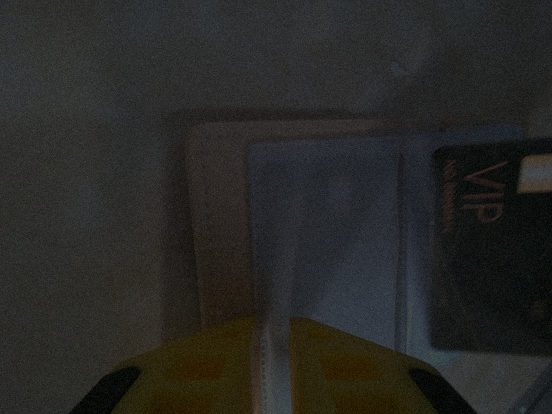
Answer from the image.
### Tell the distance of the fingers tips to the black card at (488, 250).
3.1 inches

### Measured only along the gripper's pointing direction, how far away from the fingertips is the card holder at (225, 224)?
0.3 inches

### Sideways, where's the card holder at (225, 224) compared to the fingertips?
left by 0.5 inches

